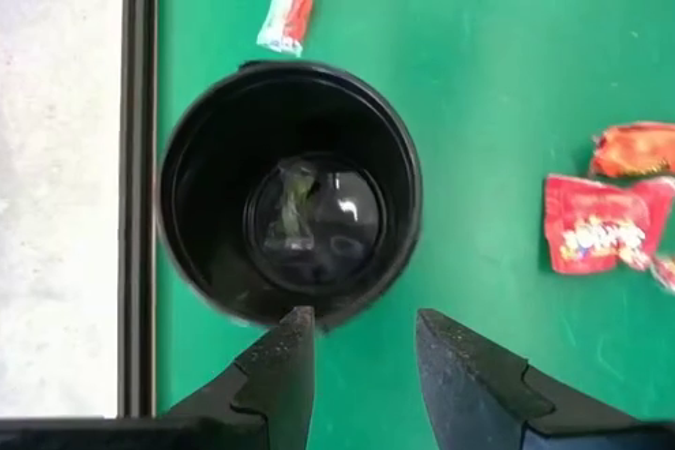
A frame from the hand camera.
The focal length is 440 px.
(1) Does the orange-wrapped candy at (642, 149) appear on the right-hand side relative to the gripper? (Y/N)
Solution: Y
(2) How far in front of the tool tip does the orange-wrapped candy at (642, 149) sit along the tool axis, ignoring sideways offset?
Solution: 21.4 centimeters or so.
